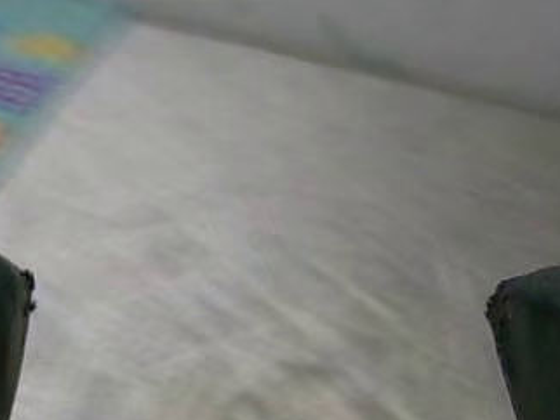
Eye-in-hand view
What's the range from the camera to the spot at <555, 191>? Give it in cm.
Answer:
105.4 cm
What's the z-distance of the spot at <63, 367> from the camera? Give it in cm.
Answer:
54.2 cm
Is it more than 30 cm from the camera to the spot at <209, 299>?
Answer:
yes
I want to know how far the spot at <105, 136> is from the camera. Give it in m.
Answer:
0.877 m
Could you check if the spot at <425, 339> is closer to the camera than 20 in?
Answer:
no
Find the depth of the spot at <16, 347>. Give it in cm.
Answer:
9.3 cm
